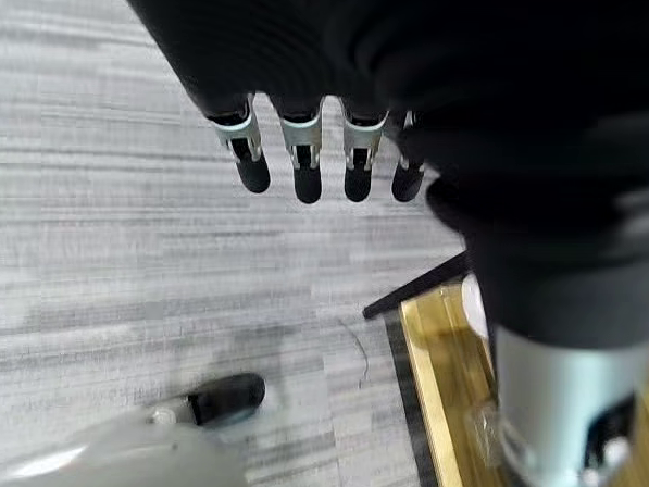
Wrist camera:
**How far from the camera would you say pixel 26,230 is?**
Approx. 55.2cm.

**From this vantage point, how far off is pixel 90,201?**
Approx. 59.7cm.

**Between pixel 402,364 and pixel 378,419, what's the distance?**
Approx. 11.0cm.

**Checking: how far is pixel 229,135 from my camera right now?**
Approx. 14.0cm.

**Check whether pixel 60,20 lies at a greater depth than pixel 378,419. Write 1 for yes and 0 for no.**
1

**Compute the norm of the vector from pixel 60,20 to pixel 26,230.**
Approx. 45.5cm.

